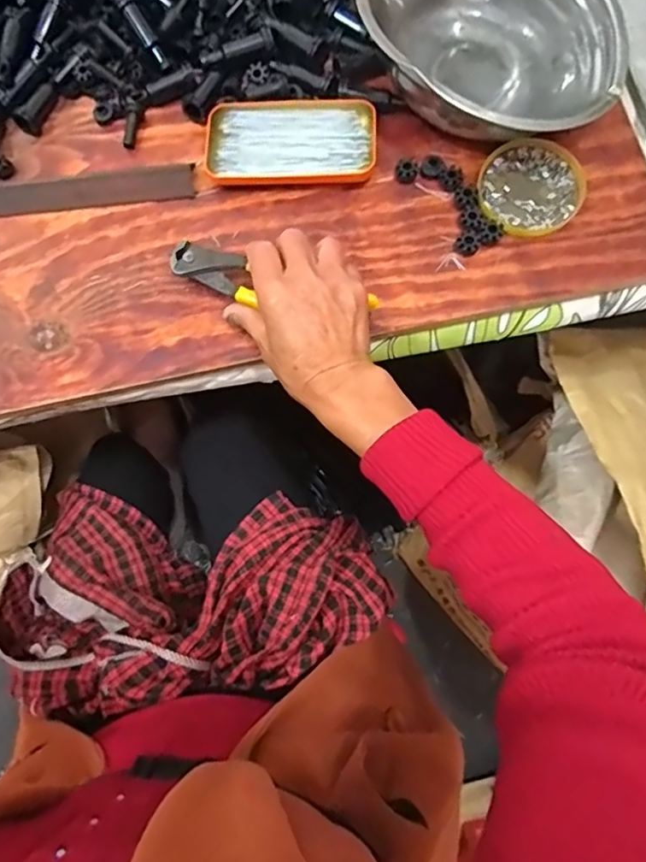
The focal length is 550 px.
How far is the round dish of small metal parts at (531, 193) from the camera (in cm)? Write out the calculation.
Edge pixels: (476, 186), (586, 186)
Physical span ≈ 9.2 cm
Apparent span = 586 - 476 = 110 px
Distance = focal length * physical span / apparent span = 550 * 9.2 / 110 = 46.0 cm
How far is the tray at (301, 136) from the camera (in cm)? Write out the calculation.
Edge pixels: (205, 144), (376, 141)
Physical span ≈ 14.8 cm
Apparent span = sqrt((376 - 205)^2 + (144 - 141)^2) = 171 px
Distance = focal length * physical span / apparent span = 550 * 14.8 / 171 = 47.6 cm
